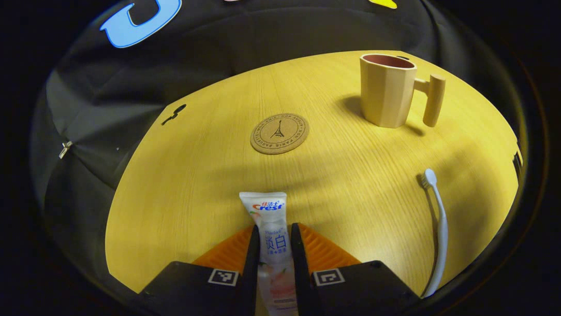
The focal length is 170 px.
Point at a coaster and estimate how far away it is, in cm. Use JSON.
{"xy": [280, 133], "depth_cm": 24.8}
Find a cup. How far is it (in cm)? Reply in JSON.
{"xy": [388, 72], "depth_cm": 13.2}
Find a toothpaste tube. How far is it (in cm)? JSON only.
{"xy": [264, 204], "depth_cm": 14.1}
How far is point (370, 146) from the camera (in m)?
0.19
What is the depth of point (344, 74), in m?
0.34
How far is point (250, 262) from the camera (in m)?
0.08
